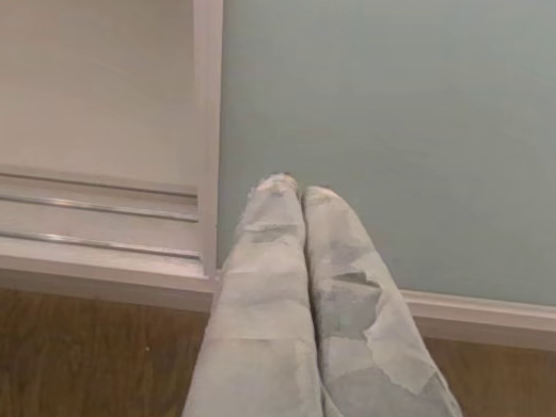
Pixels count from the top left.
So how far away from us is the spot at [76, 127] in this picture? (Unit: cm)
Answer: 74.4 cm, roughly.
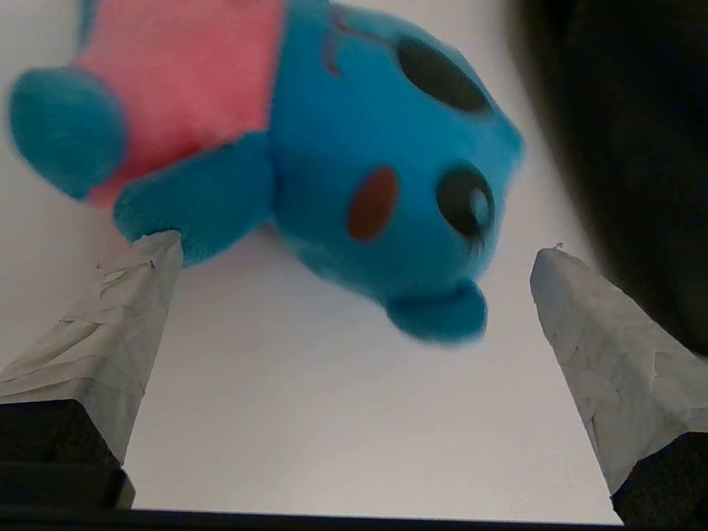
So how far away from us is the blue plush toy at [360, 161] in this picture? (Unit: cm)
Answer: 13.7 cm, roughly.
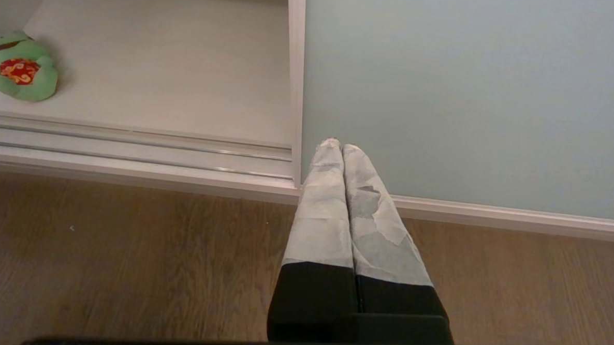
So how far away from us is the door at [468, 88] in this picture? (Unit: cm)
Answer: 38.7 cm, roughly.
